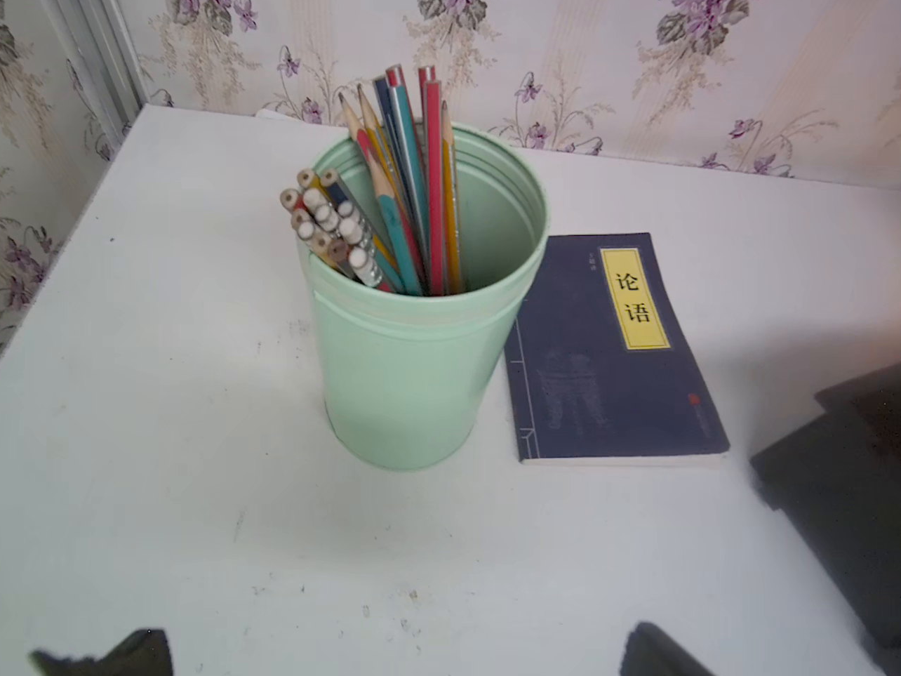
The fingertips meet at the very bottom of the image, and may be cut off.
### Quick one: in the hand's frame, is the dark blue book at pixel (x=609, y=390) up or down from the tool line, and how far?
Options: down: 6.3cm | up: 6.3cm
down: 6.3cm

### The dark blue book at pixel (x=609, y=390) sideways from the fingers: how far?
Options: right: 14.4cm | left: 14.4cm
right: 14.4cm

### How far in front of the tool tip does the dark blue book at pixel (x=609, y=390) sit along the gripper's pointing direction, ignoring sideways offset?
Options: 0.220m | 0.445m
0.220m

